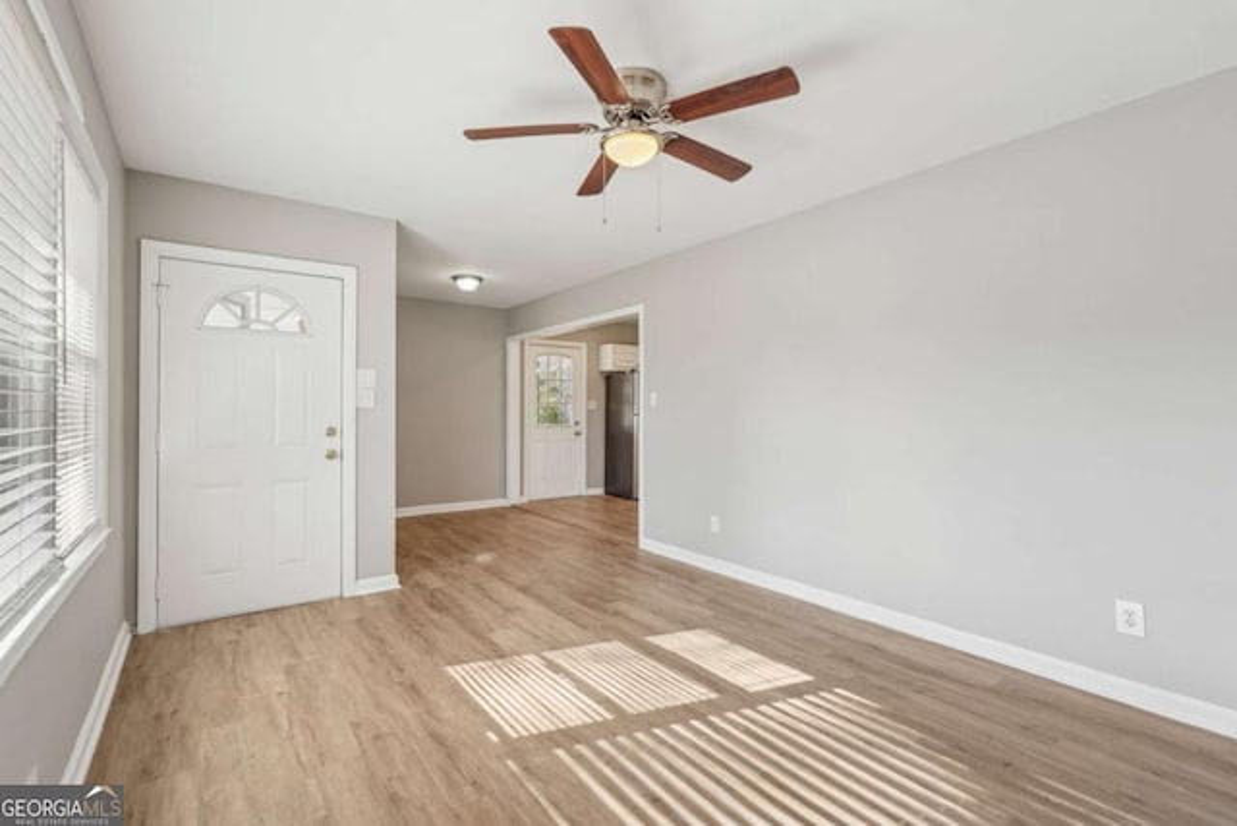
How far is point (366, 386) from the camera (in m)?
3.883
